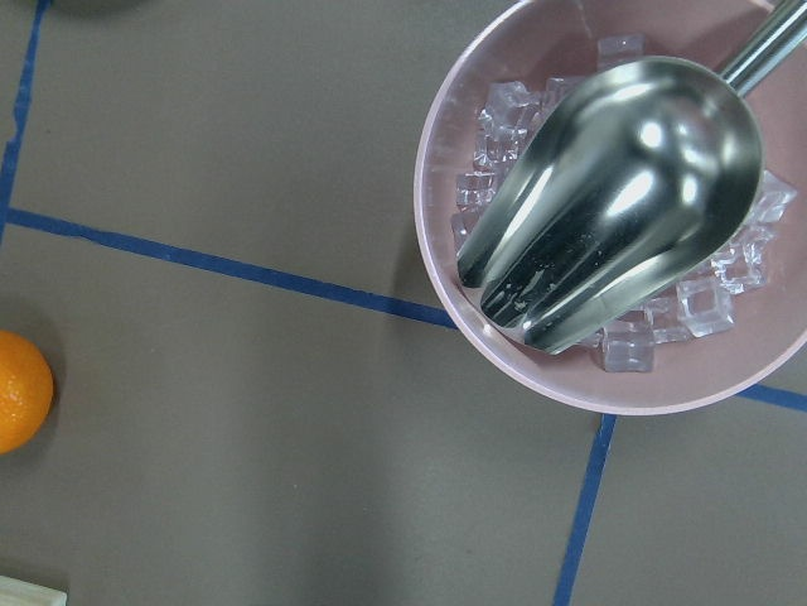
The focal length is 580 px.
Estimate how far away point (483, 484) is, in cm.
36.5
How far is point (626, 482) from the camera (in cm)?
36.1
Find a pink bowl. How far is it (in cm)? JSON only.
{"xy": [545, 38], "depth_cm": 29.0}
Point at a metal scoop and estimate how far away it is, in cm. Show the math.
Position in the image: (634, 182)
Endpoints: (590, 79), (712, 252)
Apparent size = √((712 − 590)² + (252 − 79)²) = 212 px
True size ≈ 9.7 cm
Depth = focal length × true size ÷ apparent size = 580 × 9.7 ÷ 212 = 26.5 cm
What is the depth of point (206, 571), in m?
0.375
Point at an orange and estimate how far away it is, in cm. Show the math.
Position in the image: (27, 378)
Endpoints: (27, 340), (27, 441)
Apparent size = 441 − 340 = 101 px
True size ≈ 6.1 cm
Depth = focal length × true size ÷ apparent size = 580 × 6.1 ÷ 101 = 35.0 cm
